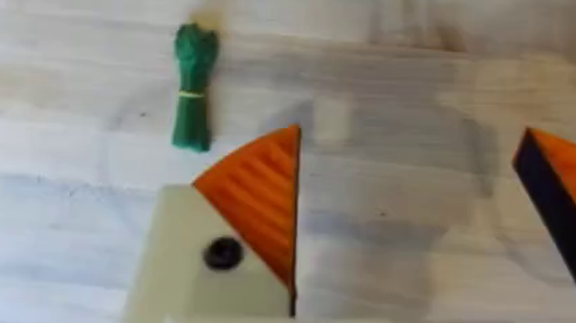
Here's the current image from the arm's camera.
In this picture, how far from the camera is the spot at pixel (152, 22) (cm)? 38.6 cm
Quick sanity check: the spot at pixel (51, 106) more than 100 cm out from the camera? No
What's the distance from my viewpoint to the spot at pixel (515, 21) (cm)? 37.0 cm
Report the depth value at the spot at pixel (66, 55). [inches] 15.4 in
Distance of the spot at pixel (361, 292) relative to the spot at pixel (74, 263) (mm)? 228 mm
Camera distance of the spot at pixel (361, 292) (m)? 0.385 m
